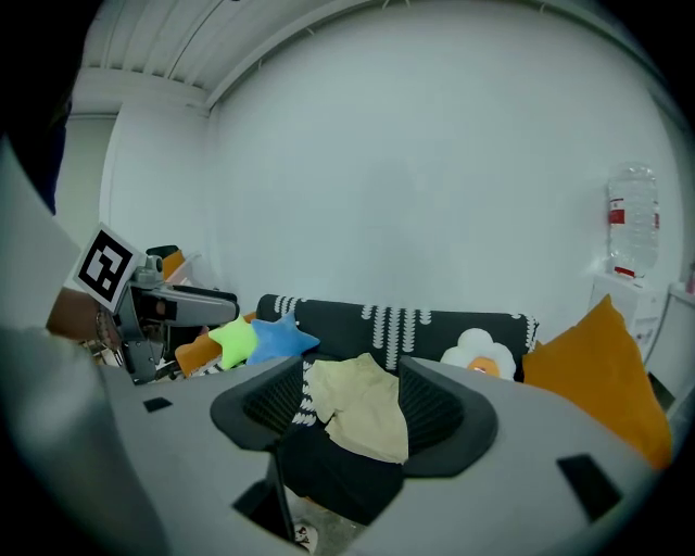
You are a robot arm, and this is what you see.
Which is at less depth: the spot at x=426, y=305 or the shorts? Use a full sentence.
Between the spot at x=426, y=305 and the shorts, the one more in the foreground is the shorts.
What's the camera depth reading for the spot at x=394, y=346 in inches? Use a full sentence.
The spot at x=394, y=346 appears at a camera distance of 26.1 in.
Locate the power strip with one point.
I don't see a power strip.
